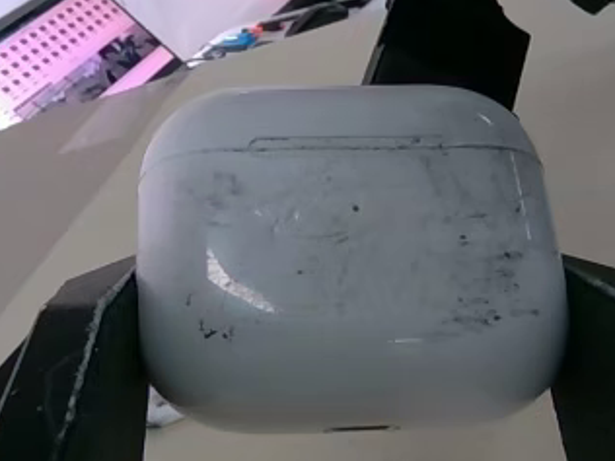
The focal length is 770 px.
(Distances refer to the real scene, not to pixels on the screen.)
- How distant is pixel (226,364) from pixel (417,197)? A rough figure will do. Tell me briefly.
- Straight line: 3 centimeters.
- What's the depth to pixel (475,195)? A rough figure will do. Tell me briefly.
- Somewhere near 9 centimeters.
- Please tell me the depth of pixel (226,364) as seen from the camera. A rough figure will do. Tell me briefly.
- 8 centimeters, roughly.
